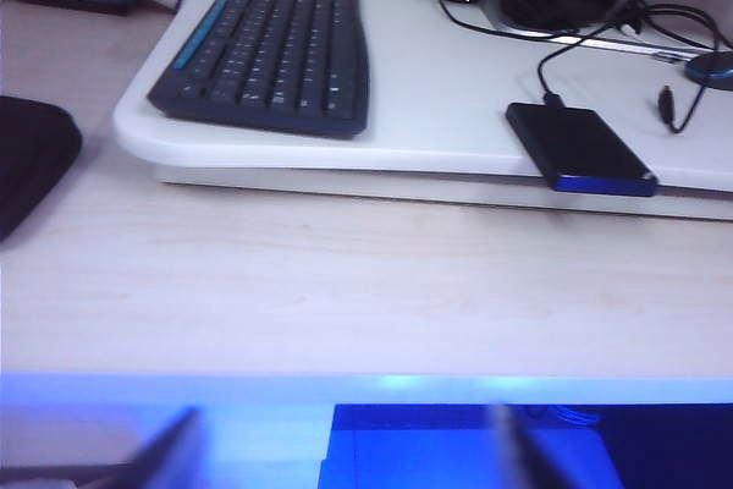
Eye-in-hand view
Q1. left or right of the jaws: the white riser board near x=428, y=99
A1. right

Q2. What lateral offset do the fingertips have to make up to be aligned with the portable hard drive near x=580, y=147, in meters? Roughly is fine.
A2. 0.15 to the right

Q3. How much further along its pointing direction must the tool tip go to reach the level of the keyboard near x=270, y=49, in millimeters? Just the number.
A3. 422

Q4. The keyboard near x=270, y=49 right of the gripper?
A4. No

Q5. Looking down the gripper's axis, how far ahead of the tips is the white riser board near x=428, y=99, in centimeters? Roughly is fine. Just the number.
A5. 41

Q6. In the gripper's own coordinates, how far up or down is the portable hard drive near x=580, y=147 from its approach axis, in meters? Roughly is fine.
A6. 0.10 down

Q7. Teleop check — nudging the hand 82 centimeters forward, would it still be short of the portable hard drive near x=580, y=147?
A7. No

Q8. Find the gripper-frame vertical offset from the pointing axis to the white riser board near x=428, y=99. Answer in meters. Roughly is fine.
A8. 0.08 down

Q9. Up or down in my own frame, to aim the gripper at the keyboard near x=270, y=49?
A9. down

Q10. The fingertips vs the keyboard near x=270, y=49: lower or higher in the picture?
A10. Lower

